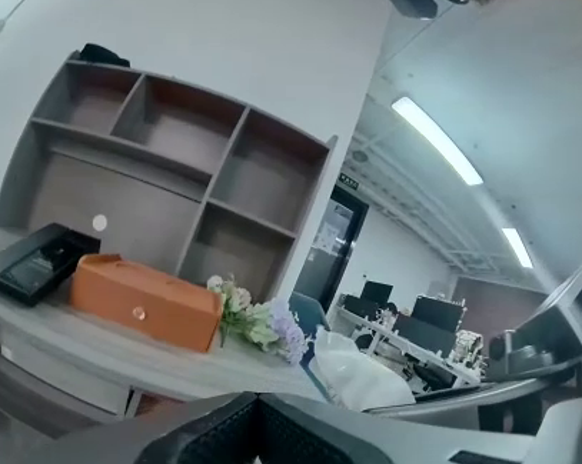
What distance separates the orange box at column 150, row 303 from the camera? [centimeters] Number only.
27.4
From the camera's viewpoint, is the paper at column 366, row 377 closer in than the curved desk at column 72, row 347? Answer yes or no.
Yes.
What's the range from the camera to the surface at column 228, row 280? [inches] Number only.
25.2
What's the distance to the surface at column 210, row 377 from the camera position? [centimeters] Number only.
23.6
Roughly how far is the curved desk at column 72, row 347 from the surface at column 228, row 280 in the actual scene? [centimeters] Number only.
49.6
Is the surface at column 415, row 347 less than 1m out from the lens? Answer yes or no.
No.
